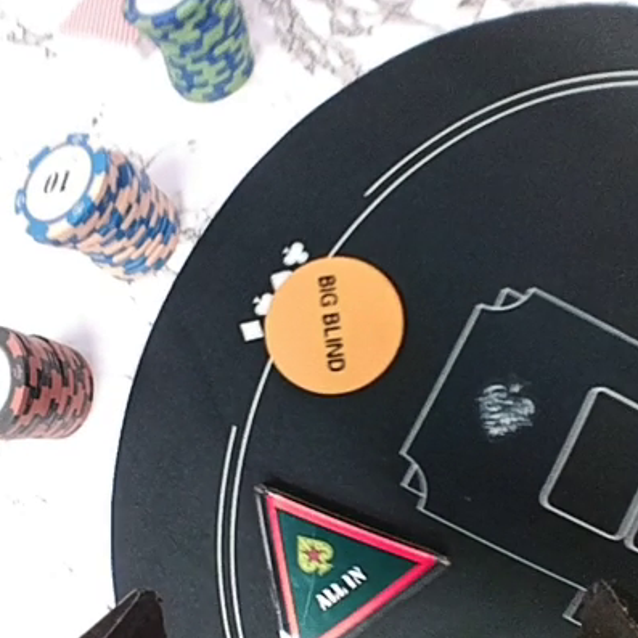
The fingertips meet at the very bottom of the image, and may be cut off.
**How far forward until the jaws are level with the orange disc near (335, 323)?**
116 mm.

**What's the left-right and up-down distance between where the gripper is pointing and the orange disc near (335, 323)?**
Left: 13 mm, up: 9 mm.

